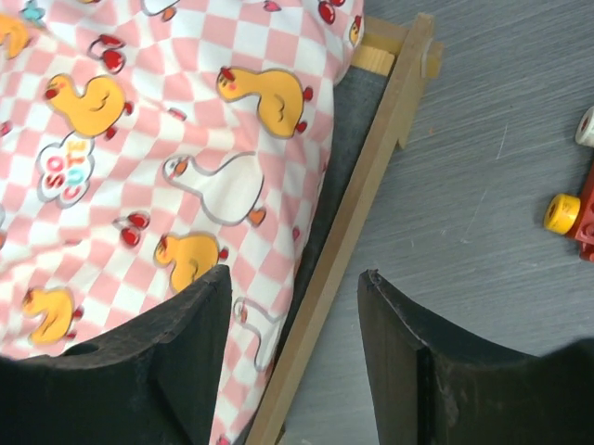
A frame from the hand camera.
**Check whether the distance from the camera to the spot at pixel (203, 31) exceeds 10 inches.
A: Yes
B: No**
B

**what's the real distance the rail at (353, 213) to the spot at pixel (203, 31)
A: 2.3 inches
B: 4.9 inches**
B

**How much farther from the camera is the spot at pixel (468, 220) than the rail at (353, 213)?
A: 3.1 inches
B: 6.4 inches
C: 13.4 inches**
A

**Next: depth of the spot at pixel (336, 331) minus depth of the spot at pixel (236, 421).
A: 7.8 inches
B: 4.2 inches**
B

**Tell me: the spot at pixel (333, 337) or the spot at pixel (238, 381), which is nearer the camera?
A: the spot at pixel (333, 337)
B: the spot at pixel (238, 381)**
B

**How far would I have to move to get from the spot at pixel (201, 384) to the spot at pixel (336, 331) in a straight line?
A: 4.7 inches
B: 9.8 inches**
B

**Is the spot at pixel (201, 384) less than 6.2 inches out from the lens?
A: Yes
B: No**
A

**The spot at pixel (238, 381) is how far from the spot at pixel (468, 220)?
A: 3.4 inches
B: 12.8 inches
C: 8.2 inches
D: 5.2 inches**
C

